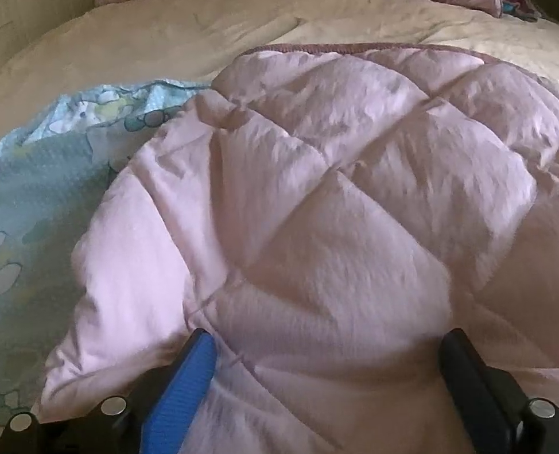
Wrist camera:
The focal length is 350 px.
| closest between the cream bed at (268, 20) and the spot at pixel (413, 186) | the spot at pixel (413, 186) |
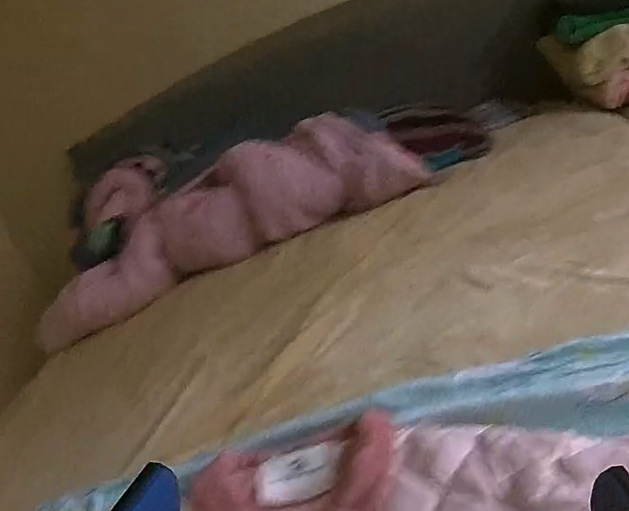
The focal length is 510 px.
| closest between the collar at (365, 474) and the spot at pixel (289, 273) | the collar at (365, 474) |
